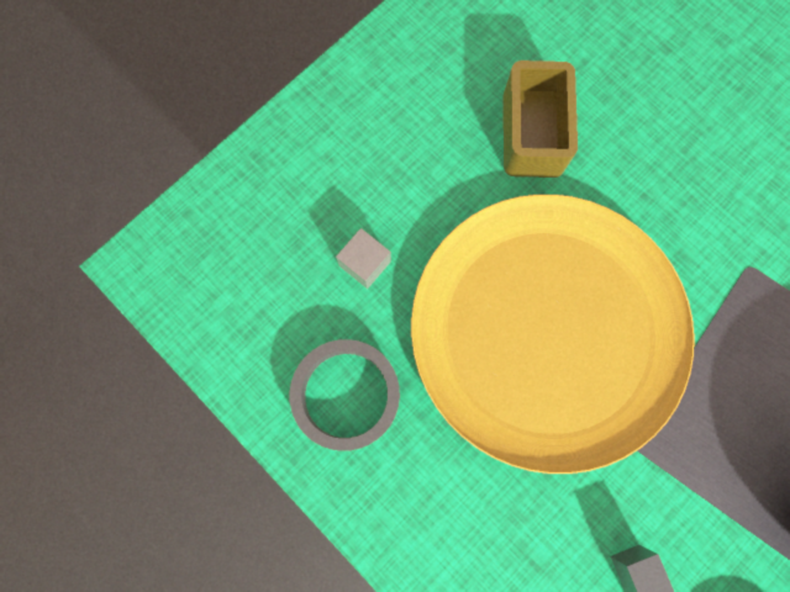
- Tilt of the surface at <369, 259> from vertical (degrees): 90
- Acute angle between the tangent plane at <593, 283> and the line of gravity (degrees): 90
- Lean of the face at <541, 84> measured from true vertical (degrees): 1
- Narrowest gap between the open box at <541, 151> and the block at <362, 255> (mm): 145
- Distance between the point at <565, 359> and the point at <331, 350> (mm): 214
